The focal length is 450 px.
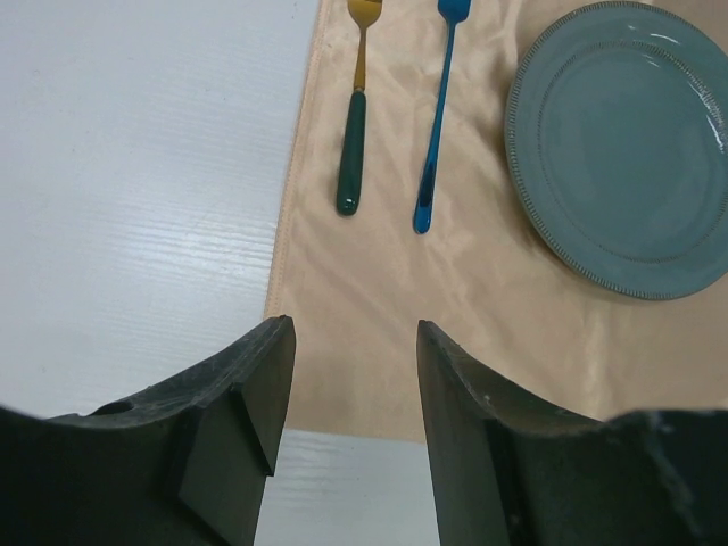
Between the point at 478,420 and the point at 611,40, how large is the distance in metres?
0.367

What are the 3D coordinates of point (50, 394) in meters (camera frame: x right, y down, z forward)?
(-0.177, 0.065, 0.244)

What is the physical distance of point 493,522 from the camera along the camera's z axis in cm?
6.4

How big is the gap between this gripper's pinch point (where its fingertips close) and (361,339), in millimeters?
134

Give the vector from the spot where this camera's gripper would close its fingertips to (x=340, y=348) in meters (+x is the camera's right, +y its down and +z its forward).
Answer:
(-0.013, 0.028, 0.129)

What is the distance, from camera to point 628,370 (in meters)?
0.319

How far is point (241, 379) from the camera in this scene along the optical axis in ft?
0.300

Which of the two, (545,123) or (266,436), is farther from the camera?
(545,123)

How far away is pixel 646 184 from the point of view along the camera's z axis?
1.078 feet

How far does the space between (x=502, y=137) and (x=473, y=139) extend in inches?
0.84

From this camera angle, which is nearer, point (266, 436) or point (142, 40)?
point (266, 436)

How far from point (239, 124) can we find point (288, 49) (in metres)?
0.062

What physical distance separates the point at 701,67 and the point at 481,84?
180mm

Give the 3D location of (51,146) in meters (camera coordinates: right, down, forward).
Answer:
(-0.185, -0.076, 0.257)

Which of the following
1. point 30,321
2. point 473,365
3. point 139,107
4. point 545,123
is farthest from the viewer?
point 545,123

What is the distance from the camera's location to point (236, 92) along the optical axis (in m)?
0.281

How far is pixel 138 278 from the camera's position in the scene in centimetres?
26.0

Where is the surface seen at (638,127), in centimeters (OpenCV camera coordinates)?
(20.3, -11.2, 33.2)

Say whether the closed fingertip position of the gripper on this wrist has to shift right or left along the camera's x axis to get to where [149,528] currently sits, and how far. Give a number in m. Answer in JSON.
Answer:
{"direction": "left", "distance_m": 0.026}

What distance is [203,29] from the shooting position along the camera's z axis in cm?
28.1

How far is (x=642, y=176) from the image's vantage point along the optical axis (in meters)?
0.328

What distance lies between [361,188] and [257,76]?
9.8 centimetres

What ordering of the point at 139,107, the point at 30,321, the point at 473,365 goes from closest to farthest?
1. the point at 473,365
2. the point at 30,321
3. the point at 139,107

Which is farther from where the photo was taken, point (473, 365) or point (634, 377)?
point (634, 377)

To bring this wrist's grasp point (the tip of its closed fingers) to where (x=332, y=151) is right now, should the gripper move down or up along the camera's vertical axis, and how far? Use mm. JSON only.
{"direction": "up", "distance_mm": 97}

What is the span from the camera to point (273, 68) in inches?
11.32

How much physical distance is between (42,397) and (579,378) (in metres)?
0.335
